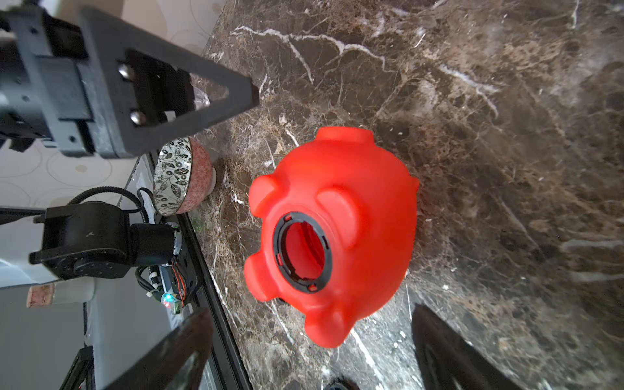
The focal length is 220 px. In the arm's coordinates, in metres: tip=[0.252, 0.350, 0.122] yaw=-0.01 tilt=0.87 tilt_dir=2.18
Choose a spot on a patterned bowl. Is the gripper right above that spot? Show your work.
Patterned bowl: at (179, 179)
Going straight down, the gripper lands at: (335, 307)
Offset right in the picture ≈ -0.325 m
Offset up in the picture ≈ 0.126 m
Picture right, in the arm's axes = (cos(yaw), sin(yaw)) = (cos(-0.01), sin(-0.01)) = (1.000, -0.010)
Picture up, in the arm's axes = (-sin(yaw), cos(yaw)) = (0.010, 1.000)
Move = offset right · picture right + offset up · picture up = -0.325 · (1.000, -0.010) + 0.126 · (0.010, 1.000) = (-0.324, 0.129) m
New position = tip + move = (0.252, 0.350) + (-0.324, 0.129) = (-0.072, 0.479) m
Length of the move = √((-0.324)² + 0.129²) = 0.349 m
Lined up (within 0.02 m)? 0.349 ≥ 0.02, so no
